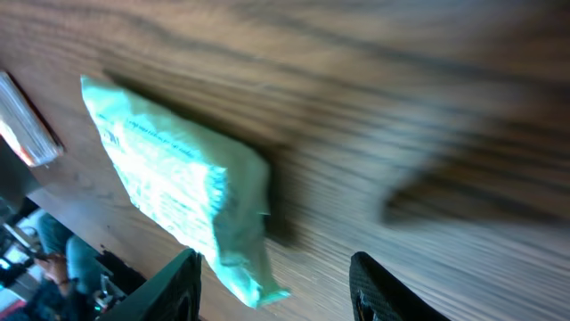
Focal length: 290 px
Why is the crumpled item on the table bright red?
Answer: It isn't red; it's pale blue-green.
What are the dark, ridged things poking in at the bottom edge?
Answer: The gripper's fingertips
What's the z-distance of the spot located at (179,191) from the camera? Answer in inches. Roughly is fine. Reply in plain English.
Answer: From the lens, the spot located at (179,191) is about 4 in away.
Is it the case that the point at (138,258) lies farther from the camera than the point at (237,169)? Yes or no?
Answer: yes
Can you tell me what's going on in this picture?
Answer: A crumpled, pale blue-green piece of soft-looking material lies on a brown wood-grain surface above two black gripper tips, with blurry clutter at the left edge.
